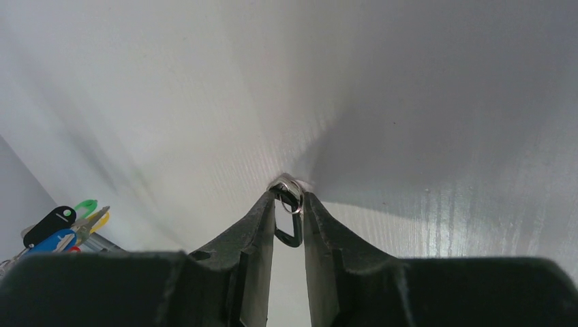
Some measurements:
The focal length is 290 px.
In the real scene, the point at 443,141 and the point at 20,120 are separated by 55 cm, point to point.
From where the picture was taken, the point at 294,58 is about 11 cm away.
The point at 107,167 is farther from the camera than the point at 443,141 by 22 cm.
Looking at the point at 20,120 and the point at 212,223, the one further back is the point at 20,120.
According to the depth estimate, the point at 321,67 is 11 cm from the camera.
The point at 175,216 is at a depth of 28 cm.
